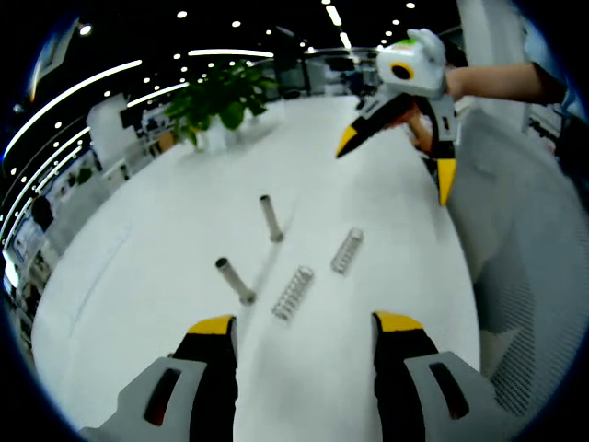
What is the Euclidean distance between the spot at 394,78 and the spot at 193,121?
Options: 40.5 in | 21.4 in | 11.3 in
21.4 in
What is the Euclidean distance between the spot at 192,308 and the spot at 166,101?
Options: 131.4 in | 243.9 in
243.9 in
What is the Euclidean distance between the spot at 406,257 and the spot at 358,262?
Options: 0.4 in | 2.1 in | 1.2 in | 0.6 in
2.1 in
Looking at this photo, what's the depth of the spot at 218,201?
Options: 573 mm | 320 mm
320 mm
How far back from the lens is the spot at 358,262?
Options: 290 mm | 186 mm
186 mm
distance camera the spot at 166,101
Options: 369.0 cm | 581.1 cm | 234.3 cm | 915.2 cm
369.0 cm
